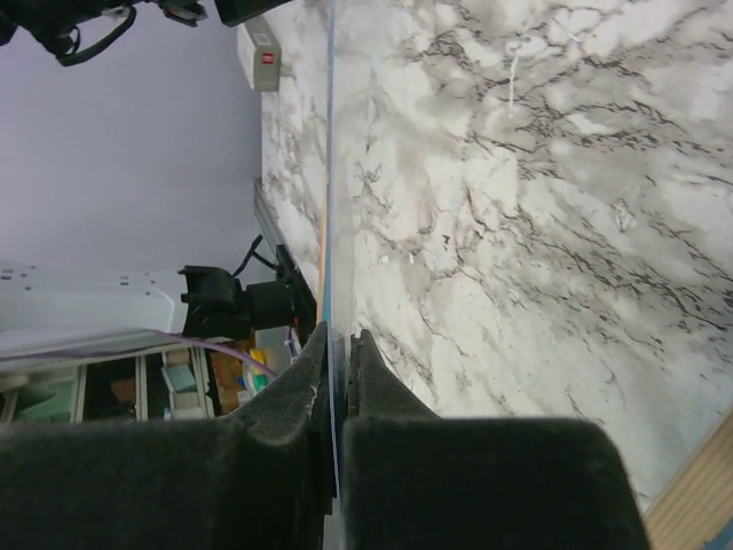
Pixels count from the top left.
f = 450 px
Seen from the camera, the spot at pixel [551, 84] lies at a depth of 18 centimetres.
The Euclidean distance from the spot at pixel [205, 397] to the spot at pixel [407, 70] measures 268 centimetres.
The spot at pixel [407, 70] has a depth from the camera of 28 centimetres.
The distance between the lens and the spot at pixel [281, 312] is 59 centimetres.
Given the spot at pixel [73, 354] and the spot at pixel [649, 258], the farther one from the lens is the spot at pixel [73, 354].
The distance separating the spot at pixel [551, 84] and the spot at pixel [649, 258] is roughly 8 centimetres.
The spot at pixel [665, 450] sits 15 centimetres from the camera.
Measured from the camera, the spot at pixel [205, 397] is 262 centimetres away.
